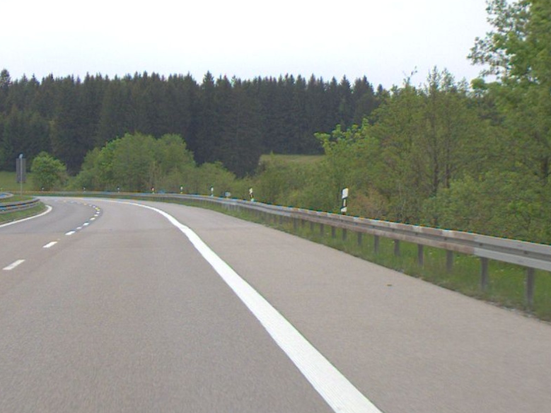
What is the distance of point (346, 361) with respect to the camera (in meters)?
20.7

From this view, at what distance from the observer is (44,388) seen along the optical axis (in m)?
18.1

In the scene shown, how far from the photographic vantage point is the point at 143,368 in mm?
19961

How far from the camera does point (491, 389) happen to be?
60.0 feet

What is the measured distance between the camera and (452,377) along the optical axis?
62.6 ft

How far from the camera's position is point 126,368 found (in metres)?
19.9

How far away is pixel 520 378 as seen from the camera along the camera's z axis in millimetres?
19103

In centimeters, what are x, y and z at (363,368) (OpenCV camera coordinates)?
(73, 132, 1996)

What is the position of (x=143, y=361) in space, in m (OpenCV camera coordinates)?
(-1.13, 1.32, 20.75)

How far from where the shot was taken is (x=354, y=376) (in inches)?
763

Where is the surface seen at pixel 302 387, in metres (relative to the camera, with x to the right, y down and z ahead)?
(0.20, 1.36, 18.23)

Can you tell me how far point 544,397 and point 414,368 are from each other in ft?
8.40

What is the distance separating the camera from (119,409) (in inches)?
649
